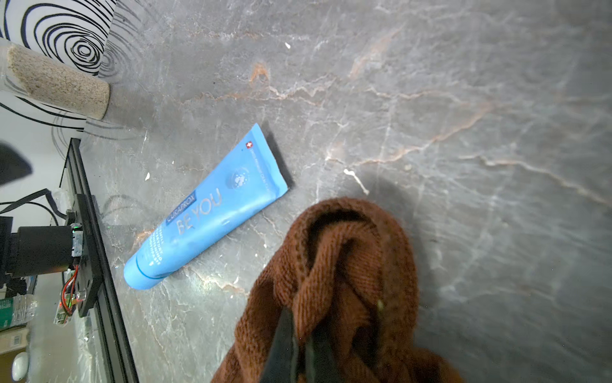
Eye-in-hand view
(1) Given 7.1 in, is the surface at 269,217 nearer the camera than that?
Solution: Yes
(2) Depth-wise, the bunched brown cloth located at 348,252 or the surface at 338,59: which comes first?
Solution: The bunched brown cloth located at 348,252
(3) I need to know which is nearer the camera, the surface at 96,142 or the surface at 81,304.
Solution: The surface at 81,304
(4) For this image, determine the depth of the surface at 426,194. Answer in inches.
Solution: ~3.2 in
(5) is the surface at 69,368 behind the surface at 514,119 depth-wise
Solution: Yes
(6) Between the surface at 338,59 and the bunched brown cloth located at 348,252, what's the distance? Answer in inches.
Solution: ~3.5 in
(7) For the log: distance between the surface at 96,142 and the surface at 269,217? Answer in inches.
Solution: ~17.2 in
